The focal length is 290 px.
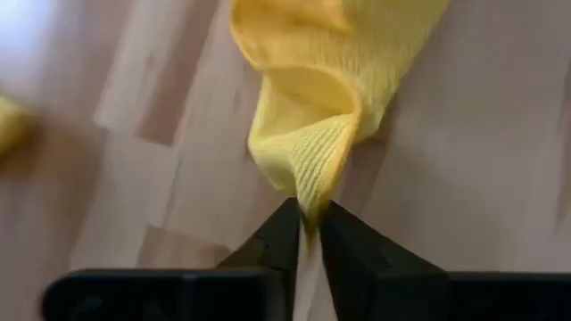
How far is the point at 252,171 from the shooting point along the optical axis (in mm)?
146

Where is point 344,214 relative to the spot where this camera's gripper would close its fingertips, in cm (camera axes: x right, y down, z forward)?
(0.7, -0.4, -2.2)

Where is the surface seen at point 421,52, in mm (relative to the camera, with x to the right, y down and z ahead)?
(69, -57, 148)

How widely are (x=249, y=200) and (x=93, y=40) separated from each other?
11.8 cm

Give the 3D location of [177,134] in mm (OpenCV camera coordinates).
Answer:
(-56, -15, 147)

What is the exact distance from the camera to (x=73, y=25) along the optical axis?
5.97 inches

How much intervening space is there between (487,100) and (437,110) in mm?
26

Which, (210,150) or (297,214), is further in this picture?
(210,150)

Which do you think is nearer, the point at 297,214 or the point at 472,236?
the point at 297,214

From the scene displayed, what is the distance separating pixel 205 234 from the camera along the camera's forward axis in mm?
144

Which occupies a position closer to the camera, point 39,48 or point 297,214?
point 297,214

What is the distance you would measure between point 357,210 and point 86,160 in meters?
0.14

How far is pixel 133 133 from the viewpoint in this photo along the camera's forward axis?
14.8cm

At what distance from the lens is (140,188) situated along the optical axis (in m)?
0.15

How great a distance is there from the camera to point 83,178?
0.15 metres

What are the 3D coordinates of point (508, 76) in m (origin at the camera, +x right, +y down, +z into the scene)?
(0.113, -0.045, 0.146)

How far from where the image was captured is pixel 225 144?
0.15 m

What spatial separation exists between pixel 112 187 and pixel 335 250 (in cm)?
12.2

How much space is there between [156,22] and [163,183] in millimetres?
85

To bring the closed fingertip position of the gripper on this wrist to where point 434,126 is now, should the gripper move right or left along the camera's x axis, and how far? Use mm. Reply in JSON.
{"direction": "right", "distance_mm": 64}

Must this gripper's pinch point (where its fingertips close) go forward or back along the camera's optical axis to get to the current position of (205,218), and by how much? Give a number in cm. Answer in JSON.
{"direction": "forward", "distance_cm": 3.5}

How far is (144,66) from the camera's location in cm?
15.0

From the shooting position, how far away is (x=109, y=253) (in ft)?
0.47

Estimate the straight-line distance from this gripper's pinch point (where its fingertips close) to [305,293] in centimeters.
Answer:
5.5

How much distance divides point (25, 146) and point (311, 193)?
0.505 ft
